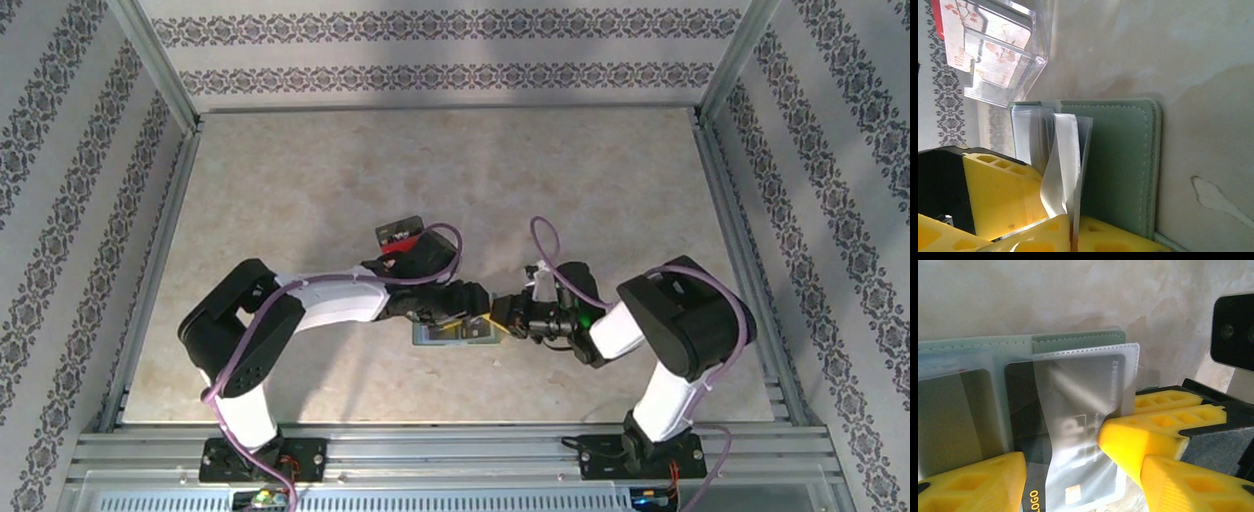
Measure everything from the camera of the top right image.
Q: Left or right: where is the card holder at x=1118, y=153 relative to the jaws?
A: right
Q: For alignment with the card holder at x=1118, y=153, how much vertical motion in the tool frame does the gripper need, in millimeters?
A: 32 up
